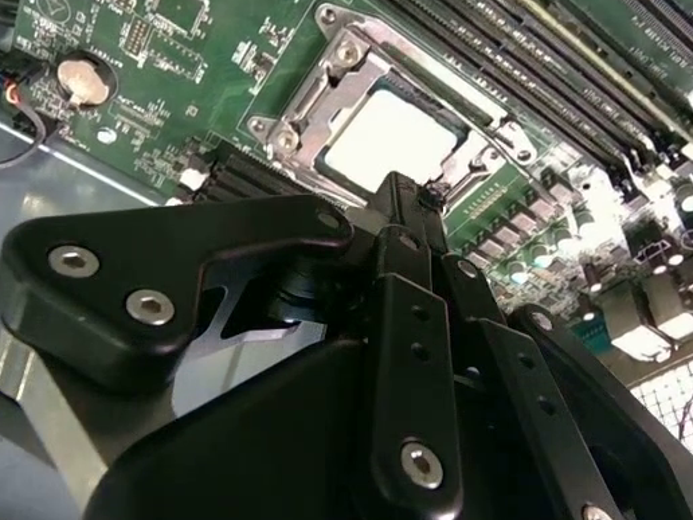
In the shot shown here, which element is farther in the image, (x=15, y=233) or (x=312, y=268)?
(x=312, y=268)

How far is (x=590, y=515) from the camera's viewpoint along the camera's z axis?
6.6cm

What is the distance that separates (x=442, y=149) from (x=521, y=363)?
12.9cm

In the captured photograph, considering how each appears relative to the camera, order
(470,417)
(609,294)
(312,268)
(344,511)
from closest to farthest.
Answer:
(344,511) < (470,417) < (312,268) < (609,294)

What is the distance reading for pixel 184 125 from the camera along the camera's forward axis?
224 millimetres

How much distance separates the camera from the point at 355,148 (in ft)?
0.691

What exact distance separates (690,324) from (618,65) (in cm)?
12.5

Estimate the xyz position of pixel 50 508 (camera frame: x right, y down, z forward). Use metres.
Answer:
(-0.088, 0.074, 0.164)

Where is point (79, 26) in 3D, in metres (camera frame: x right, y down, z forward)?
(-0.100, -0.088, 0.198)

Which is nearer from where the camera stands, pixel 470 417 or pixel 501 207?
pixel 470 417

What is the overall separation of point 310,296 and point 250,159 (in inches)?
5.37

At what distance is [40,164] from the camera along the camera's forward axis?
0.752 ft

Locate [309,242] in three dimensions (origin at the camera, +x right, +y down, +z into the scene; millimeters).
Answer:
(-7, -3, 102)

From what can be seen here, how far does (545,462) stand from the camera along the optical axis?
0.071 meters

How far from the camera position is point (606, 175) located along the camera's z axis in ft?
0.699

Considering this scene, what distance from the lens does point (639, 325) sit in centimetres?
23.4

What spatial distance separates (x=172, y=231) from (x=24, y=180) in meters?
0.172

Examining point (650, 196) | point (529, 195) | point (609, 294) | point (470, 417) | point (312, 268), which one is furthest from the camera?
point (609, 294)

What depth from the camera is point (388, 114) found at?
19.7cm

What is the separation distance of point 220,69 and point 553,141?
134 millimetres

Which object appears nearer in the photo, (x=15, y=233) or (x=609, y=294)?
(x=15, y=233)

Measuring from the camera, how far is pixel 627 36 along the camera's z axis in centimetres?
17.3
